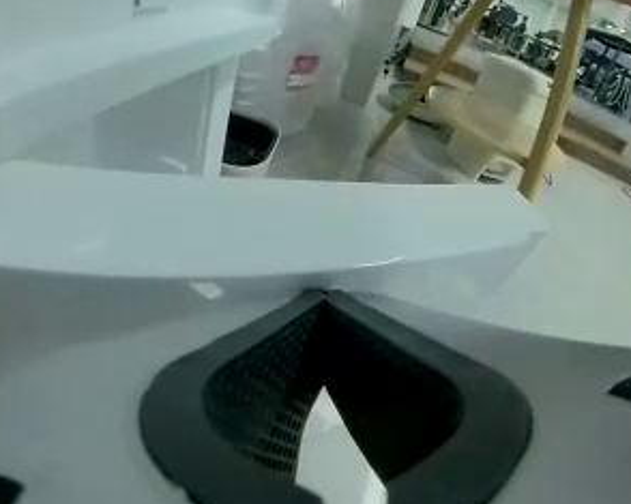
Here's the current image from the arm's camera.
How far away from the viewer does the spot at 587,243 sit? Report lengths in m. approximately 1.002 m
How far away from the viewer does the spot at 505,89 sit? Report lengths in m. approximately 0.817 m
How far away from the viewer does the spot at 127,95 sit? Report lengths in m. approximately 0.122 m
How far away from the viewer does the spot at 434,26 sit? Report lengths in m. approximately 2.164 m
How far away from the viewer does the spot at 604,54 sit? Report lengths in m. approximately 2.747 m
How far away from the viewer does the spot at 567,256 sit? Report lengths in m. approximately 0.909 m
